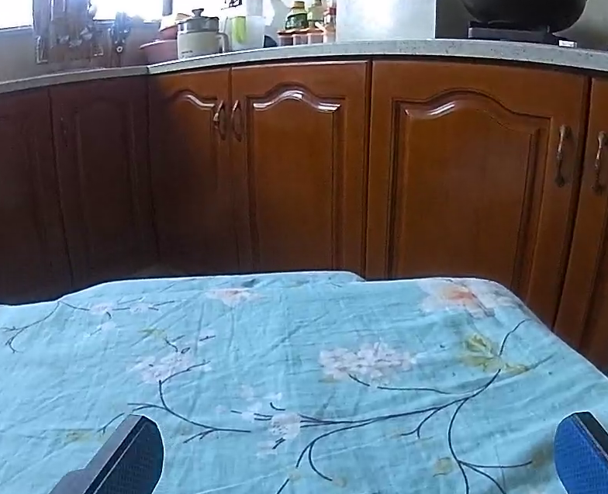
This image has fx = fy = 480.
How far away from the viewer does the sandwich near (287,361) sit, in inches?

The camera can't see the sandwich from here.

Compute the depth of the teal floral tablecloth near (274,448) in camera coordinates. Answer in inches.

roughly 10.7 inches

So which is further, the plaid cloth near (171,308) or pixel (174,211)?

I'd need a view that shows the plaid cloth, and this one doesn't.

